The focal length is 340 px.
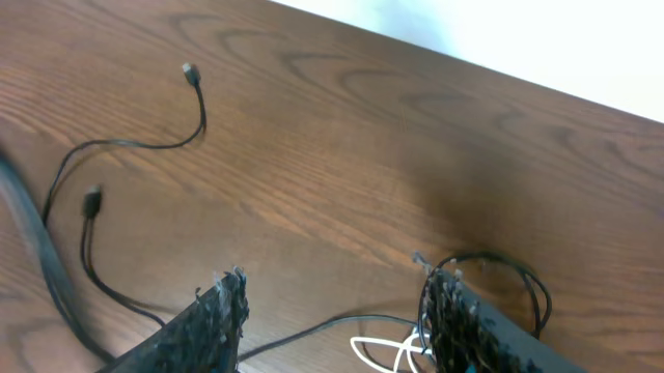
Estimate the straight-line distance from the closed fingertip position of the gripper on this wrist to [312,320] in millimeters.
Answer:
321

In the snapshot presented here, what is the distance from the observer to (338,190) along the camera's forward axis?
44.9 cm

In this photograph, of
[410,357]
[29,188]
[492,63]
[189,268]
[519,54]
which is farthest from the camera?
[492,63]

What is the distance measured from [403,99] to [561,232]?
0.921 feet

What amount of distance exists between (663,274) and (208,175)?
0.601 metres

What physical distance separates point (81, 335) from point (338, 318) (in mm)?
291

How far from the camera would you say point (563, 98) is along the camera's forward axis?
20.35 inches

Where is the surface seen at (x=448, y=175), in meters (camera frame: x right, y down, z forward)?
(0.165, -0.012, 0.463)

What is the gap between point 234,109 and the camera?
487mm

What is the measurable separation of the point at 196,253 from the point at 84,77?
0.328 metres

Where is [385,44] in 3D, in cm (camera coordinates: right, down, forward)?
(9.1, -22.7, 54.2)

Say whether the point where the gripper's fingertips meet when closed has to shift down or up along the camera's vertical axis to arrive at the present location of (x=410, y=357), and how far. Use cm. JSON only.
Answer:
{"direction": "down", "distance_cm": 16.2}

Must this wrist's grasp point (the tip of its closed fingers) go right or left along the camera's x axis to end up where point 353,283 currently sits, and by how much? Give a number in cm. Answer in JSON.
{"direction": "right", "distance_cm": 3.0}

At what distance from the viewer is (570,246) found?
0.434 metres

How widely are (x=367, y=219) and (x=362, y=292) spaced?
0.301 ft

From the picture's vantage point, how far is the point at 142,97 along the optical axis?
1.599ft

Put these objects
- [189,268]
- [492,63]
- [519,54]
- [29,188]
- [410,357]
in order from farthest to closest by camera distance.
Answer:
1. [492,63]
2. [519,54]
3. [29,188]
4. [189,268]
5. [410,357]

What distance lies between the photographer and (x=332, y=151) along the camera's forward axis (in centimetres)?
46.9

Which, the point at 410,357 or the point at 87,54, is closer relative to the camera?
the point at 410,357

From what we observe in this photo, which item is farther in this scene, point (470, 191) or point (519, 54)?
point (519, 54)

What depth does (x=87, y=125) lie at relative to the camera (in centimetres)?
46.8

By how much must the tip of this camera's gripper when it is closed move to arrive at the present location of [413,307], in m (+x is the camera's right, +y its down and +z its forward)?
(0.101, 0.111, 0.305)

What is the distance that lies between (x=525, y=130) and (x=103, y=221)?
23.37 inches

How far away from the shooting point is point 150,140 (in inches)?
18.27

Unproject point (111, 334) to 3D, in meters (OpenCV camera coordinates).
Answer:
(-0.245, 0.169, 0.376)

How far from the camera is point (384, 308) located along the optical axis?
398mm
